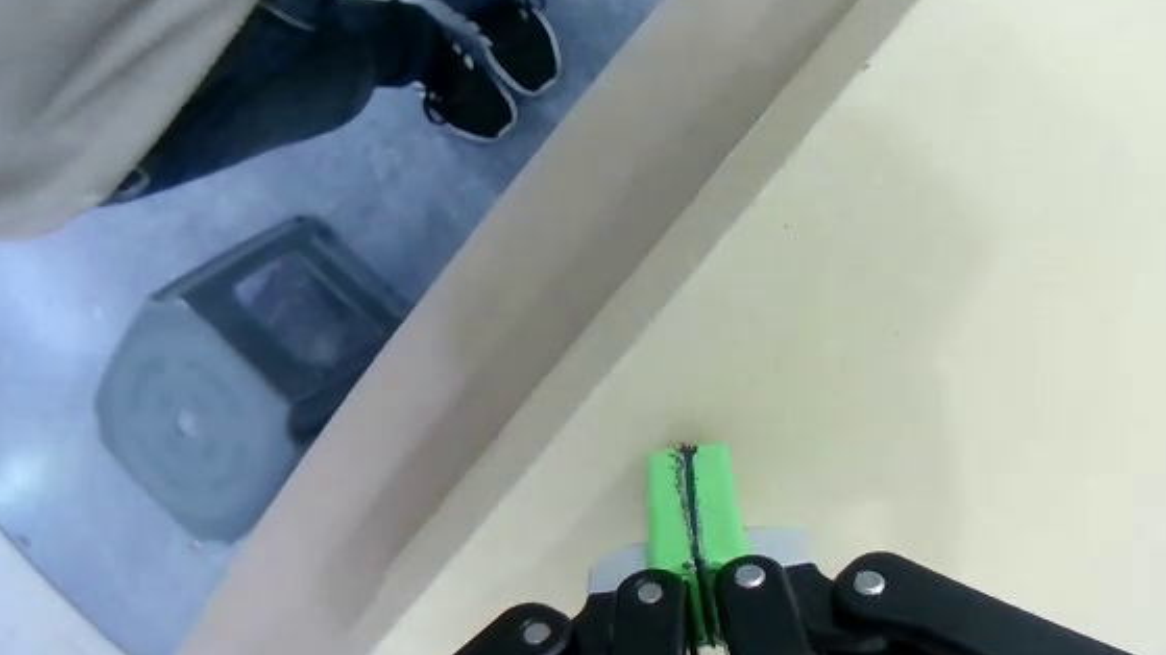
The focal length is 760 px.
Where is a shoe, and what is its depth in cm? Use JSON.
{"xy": [518, 40], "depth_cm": 108.3}
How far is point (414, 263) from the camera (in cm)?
122.7
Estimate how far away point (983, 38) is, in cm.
14.4
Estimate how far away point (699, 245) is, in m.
0.16
